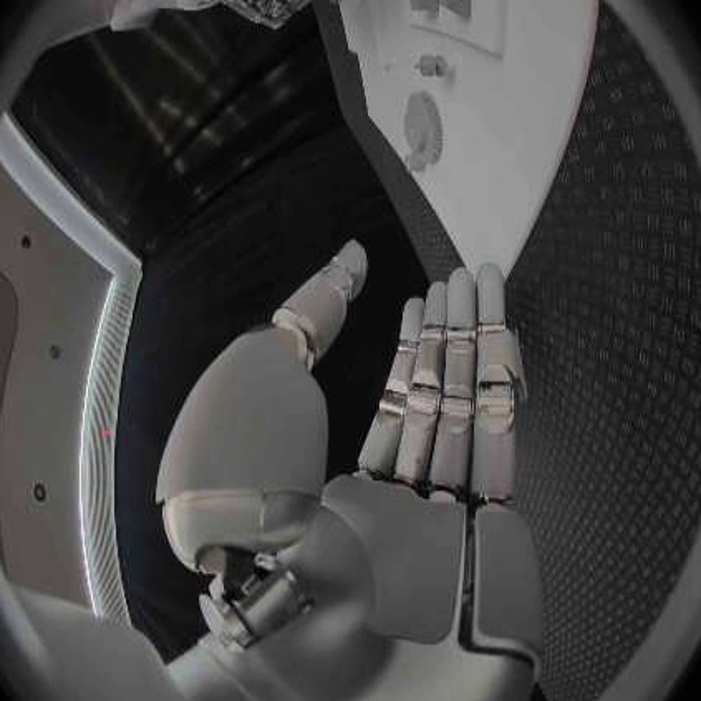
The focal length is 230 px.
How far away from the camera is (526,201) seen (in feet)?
0.329

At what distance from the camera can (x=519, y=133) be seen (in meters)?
0.082

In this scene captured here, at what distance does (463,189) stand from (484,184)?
1.35 inches

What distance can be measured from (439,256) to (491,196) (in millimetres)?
162

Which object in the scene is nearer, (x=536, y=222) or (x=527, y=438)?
(x=536, y=222)

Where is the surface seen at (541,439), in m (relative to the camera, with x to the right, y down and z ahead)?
(0.156, 0.059, 0.140)

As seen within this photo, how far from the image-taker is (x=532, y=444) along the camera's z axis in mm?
153

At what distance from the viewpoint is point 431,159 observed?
7.23 inches

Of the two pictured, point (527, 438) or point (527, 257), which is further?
point (527, 438)

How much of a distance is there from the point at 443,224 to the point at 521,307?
0.136 m

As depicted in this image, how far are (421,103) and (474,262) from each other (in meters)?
0.130

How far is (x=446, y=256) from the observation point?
26.9 cm

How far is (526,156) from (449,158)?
9.5 cm

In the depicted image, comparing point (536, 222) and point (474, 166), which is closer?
point (536, 222)

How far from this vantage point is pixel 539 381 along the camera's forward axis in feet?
0.443

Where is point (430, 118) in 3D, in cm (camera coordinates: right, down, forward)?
(7.0, -16.2, 15.0)

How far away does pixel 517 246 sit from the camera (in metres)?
0.123

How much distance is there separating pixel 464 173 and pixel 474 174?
0.016m

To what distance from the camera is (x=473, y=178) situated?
14.4cm

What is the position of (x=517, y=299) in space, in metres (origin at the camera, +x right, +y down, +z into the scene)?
(0.127, -0.031, 0.142)

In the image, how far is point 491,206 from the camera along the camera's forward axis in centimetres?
13.7
